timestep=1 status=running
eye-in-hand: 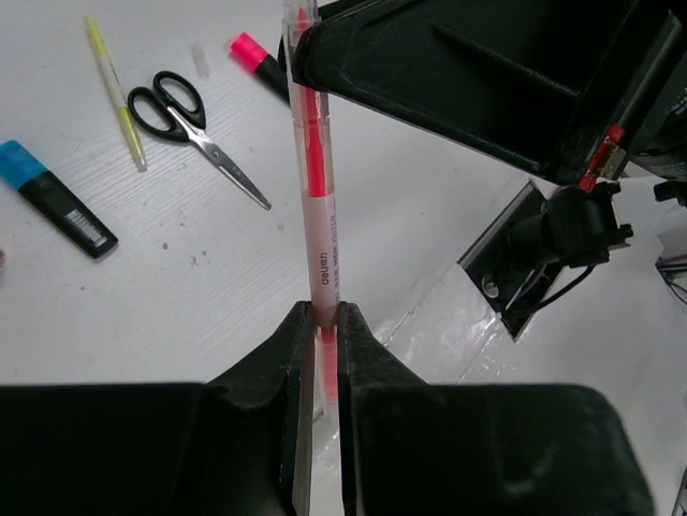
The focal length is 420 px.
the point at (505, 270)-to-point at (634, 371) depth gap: 9 cm
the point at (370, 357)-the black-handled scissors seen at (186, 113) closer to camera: the point at (370, 357)
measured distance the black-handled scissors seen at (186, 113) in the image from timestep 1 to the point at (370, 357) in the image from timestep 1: 37 cm
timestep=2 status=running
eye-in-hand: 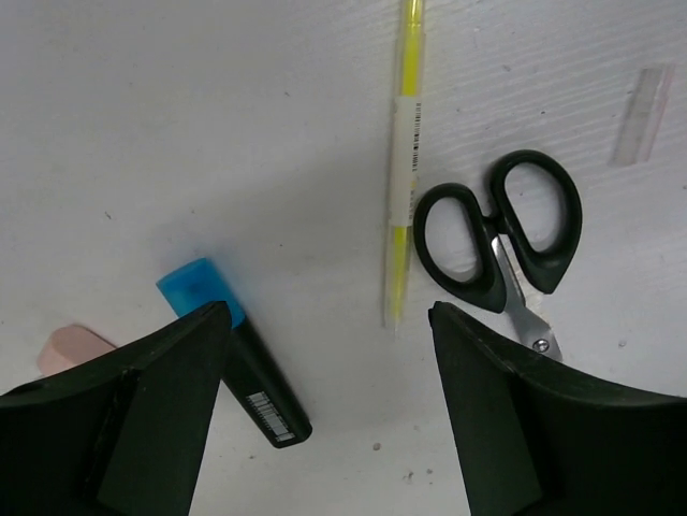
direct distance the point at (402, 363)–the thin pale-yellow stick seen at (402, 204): 8 cm
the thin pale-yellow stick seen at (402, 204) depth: 17 cm
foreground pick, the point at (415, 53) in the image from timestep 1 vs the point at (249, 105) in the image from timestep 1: the point at (415, 53) in the image from timestep 1
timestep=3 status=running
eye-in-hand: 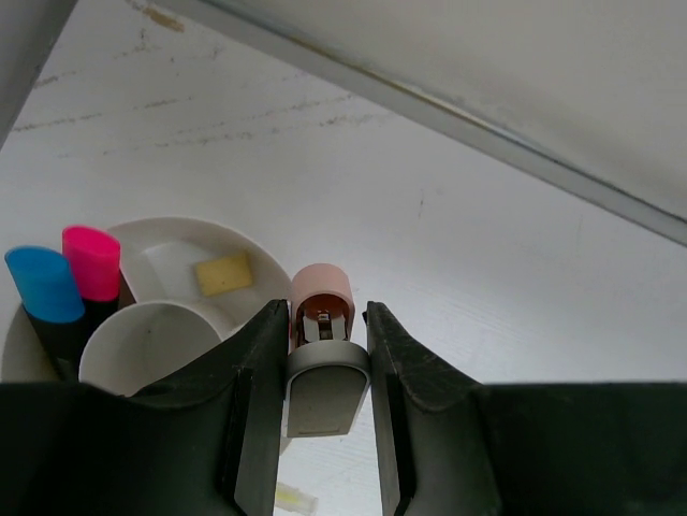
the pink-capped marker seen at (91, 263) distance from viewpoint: 19 cm
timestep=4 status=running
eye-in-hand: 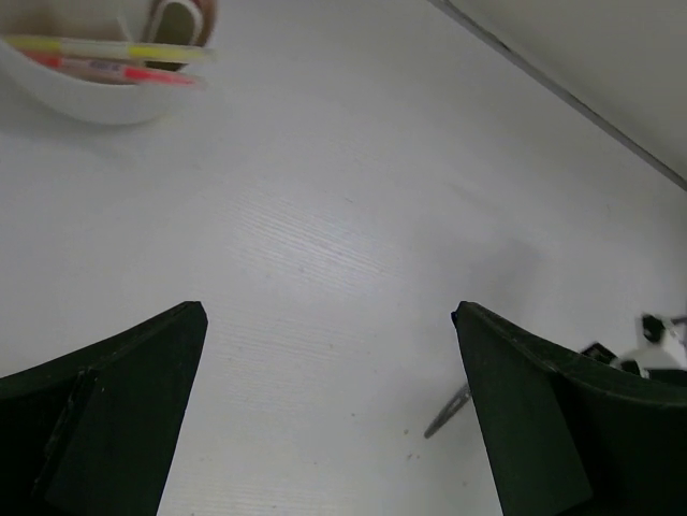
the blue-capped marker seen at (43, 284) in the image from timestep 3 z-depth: 18 cm
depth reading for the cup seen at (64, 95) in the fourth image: 27 cm
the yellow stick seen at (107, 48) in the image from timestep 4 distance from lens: 26 cm
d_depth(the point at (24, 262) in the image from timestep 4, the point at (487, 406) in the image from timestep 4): 18 cm
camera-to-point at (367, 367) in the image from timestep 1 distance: 9 cm
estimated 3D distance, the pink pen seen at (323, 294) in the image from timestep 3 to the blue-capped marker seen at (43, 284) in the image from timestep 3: 13 cm
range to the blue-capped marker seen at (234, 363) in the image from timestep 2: 19 cm
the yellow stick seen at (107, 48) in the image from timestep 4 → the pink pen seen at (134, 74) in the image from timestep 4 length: 2 cm
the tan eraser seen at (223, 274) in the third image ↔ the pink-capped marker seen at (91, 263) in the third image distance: 9 cm
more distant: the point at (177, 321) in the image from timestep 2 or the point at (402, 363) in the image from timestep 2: the point at (402, 363) in the image from timestep 2
